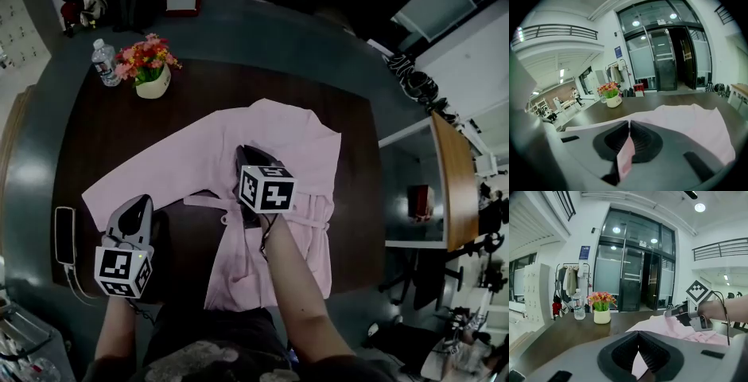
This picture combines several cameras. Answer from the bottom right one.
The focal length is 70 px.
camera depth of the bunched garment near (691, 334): 23 centimetres.
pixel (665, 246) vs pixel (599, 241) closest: Pixel (599, 241).
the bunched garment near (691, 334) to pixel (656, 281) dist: 289 centimetres.
